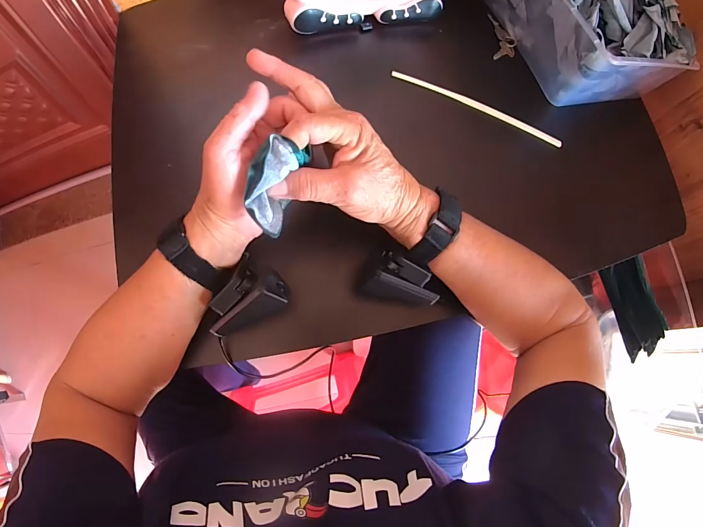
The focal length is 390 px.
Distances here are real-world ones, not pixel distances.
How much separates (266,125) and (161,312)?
0.538 feet

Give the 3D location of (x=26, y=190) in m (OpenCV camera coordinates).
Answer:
(-1.125, -0.257, 0.975)

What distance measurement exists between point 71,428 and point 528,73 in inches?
25.01

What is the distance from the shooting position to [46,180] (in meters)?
0.983

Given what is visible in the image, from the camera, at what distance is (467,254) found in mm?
304

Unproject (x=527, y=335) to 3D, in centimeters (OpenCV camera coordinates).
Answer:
(16.1, 6.5, 31.8)

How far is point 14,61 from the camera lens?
1.623ft

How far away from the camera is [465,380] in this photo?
421 millimetres

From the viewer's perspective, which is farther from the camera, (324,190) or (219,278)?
(219,278)

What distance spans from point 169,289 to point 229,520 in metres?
0.176

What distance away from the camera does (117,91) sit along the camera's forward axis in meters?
0.363

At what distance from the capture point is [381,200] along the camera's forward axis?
0.276m

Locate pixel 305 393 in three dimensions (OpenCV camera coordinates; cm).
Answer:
(-10.0, 30.6, 86.7)

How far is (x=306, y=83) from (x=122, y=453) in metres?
0.320

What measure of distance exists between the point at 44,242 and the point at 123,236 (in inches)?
41.33

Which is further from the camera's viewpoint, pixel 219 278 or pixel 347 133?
pixel 219 278

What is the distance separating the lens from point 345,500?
222 mm

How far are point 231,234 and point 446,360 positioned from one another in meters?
0.267

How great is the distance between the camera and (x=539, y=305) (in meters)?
0.306

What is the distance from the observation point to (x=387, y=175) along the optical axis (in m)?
0.272
